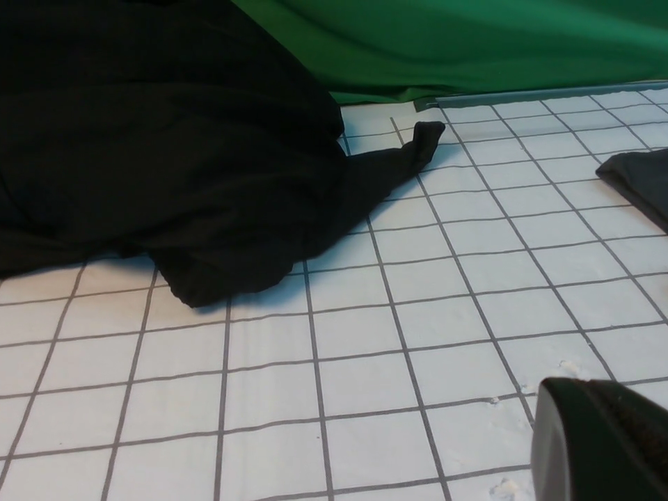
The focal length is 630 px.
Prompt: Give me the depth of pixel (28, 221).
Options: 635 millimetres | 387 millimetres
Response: 387 millimetres

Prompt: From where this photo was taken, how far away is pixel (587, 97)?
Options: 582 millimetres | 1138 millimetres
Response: 582 millimetres

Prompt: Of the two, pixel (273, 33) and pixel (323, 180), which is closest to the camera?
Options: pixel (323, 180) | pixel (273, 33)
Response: pixel (323, 180)

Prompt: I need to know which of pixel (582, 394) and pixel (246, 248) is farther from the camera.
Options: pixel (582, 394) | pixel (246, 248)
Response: pixel (246, 248)

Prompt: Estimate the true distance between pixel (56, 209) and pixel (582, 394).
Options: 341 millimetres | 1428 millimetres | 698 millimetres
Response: 341 millimetres

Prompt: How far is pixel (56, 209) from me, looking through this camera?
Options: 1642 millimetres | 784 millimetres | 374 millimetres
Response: 374 millimetres

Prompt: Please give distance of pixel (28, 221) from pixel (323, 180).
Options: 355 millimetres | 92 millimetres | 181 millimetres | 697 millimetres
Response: 181 millimetres

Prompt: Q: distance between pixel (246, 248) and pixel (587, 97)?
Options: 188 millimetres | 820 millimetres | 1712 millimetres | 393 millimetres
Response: 393 millimetres

